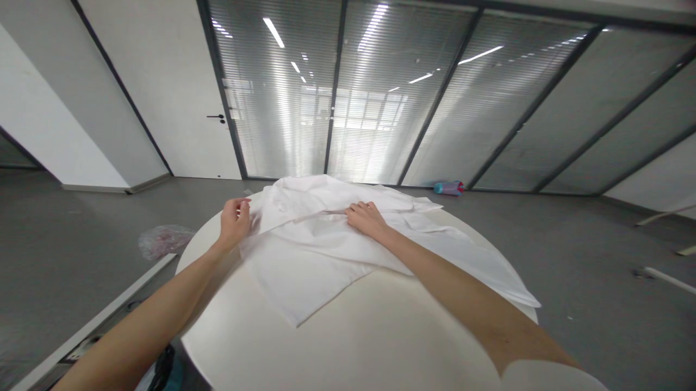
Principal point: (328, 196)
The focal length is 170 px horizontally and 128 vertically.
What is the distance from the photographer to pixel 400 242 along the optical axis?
1.160ft

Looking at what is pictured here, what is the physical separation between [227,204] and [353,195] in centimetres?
32.3

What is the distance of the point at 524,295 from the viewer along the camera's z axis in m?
0.307

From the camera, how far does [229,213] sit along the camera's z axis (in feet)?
1.222

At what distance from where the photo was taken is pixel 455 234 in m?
0.495

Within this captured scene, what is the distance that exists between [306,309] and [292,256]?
13.1 cm

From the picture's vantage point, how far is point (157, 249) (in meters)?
1.176

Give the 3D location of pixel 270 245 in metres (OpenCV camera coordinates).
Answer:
(-0.136, 0.154, 0.405)

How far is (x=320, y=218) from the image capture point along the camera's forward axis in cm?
45.3

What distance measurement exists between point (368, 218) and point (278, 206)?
0.719ft

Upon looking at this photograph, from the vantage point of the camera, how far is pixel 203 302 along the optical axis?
0.287 m

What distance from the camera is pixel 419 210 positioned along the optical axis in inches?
23.69

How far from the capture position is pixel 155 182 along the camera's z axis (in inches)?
92.72

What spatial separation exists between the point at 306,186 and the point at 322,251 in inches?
9.39

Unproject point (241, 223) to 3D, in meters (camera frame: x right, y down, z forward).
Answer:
(-0.184, 0.077, 0.367)

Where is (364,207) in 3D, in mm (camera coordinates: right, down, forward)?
(94, 41, 439)
